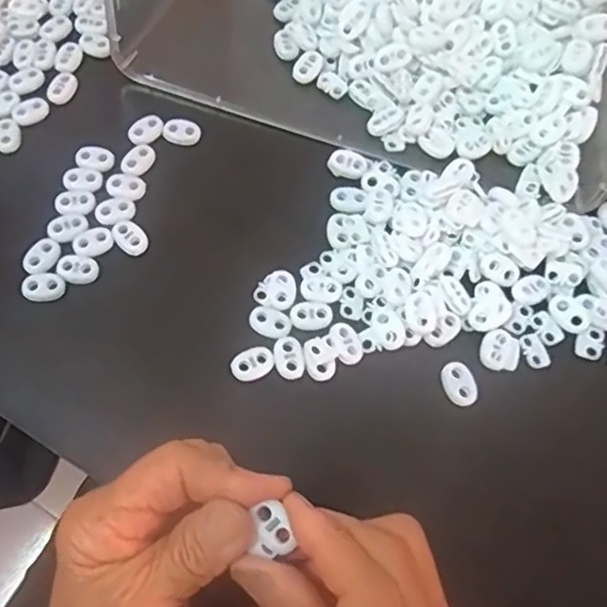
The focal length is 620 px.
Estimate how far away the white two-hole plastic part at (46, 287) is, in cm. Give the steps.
Opposite edges: (20, 290), (66, 285)
Actual size ≈ 2.4 cm
Size in pixels = √((66 − 20)² + (290 − 285)²) = 46 px
Distance = focal length × actual size ÷ size in pixels = 620 × 2.4 ÷ 46 = 32.3 cm
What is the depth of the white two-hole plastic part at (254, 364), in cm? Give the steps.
Opposite edges: (229, 363), (274, 363)
Actual size ≈ 2.3 cm
Size in pixels = 274 − 229 = 45 px
Distance = focal length × actual size ÷ size in pixels = 620 × 2.3 ÷ 45 = 31.7 cm
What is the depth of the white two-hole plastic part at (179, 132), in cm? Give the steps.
Opposite edges: (162, 132), (201, 132)
Actual size ≈ 2.4 cm
Size in pixels = 201 − 162 = 39 px
Distance = focal length × actual size ÷ size in pixels = 620 × 2.4 ÷ 39 = 38.2 cm
